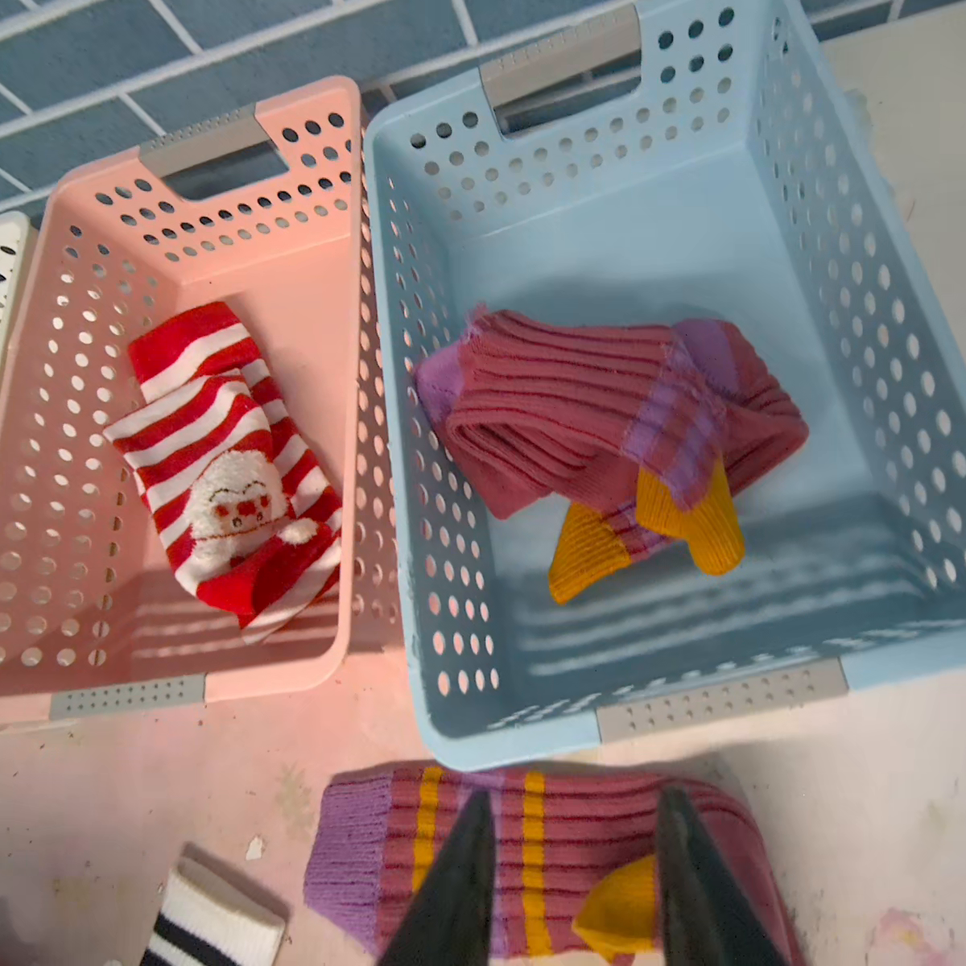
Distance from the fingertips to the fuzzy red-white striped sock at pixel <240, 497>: 25.0 cm.
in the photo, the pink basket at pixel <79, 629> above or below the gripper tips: Above.
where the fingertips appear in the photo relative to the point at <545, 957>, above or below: Above.
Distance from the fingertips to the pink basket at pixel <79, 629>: 34.3 cm.
